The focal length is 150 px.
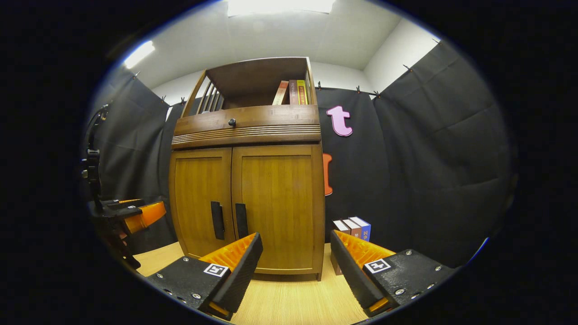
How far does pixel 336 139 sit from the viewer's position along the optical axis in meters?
0.966

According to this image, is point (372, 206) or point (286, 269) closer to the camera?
point (286, 269)

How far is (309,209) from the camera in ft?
1.354

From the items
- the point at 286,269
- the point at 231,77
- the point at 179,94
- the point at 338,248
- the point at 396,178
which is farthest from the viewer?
the point at 179,94

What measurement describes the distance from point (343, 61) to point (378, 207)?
2255 millimetres

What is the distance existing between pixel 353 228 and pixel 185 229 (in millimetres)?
640

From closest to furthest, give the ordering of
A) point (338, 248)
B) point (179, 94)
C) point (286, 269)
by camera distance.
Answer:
point (338, 248) < point (286, 269) < point (179, 94)

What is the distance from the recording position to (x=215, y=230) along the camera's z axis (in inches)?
14.87

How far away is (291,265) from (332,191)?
2.042 feet

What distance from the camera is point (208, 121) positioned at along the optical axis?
46.1 cm

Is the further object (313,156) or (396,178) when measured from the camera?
(396,178)

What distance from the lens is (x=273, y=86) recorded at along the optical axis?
0.795m

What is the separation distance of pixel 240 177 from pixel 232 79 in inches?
28.55

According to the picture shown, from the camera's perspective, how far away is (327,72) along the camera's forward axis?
5.115ft

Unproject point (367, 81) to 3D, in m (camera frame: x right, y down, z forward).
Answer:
(1.115, -1.399, 1.523)

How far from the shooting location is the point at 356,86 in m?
1.501

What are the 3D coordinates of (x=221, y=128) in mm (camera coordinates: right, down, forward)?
(-244, -150, 457)

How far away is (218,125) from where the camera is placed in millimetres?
459

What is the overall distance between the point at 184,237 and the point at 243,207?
34.3 cm

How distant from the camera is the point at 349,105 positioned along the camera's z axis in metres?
1.013

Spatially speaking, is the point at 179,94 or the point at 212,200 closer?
the point at 212,200

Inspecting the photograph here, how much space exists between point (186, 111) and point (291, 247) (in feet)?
2.523

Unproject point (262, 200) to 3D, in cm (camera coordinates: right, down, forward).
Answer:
(-8.5, 12.0, 42.5)
